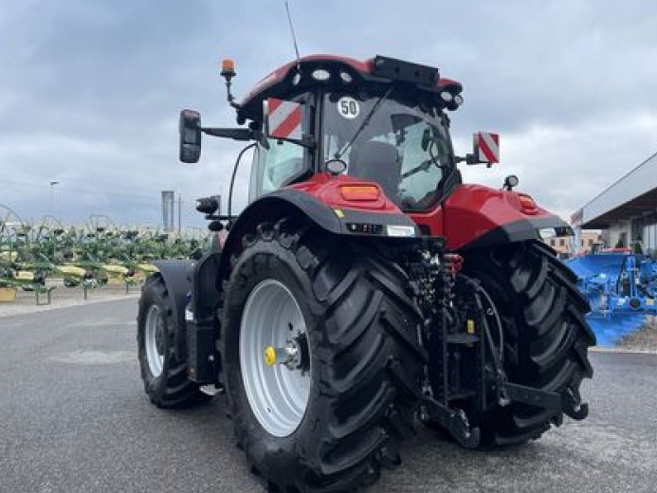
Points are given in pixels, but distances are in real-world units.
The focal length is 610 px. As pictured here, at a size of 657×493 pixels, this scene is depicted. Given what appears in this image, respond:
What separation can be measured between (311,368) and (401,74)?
1.90 m

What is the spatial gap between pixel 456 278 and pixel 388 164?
32.7 inches

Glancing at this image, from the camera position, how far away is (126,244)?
76.6 ft

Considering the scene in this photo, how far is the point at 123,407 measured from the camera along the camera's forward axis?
196 inches

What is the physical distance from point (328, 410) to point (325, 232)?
87cm

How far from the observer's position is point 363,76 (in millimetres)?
3680

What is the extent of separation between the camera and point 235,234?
3.78 metres

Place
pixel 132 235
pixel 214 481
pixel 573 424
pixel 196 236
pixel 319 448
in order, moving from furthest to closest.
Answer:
pixel 196 236 > pixel 132 235 > pixel 573 424 > pixel 214 481 > pixel 319 448

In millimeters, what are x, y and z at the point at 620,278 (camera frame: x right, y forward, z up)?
(4242, 8790, -461)

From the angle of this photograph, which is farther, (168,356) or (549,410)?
(168,356)

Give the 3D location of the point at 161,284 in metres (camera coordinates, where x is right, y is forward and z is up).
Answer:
(-1.38, 5.06, -0.32)

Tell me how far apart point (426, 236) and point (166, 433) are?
2.29m

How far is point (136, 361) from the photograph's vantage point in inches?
283

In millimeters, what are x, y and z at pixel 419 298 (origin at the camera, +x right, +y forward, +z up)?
(490, 3275, -278)

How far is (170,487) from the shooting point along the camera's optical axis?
3239 mm

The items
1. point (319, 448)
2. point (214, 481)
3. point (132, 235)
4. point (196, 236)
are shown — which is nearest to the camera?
point (319, 448)

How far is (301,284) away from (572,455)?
209 cm

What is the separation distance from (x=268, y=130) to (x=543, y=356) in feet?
6.60

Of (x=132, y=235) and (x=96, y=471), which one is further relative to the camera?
(x=132, y=235)

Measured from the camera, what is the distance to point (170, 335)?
4.70 metres

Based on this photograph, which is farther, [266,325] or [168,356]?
[168,356]

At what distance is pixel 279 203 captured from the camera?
339 centimetres

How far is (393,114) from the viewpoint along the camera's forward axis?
12.7 feet
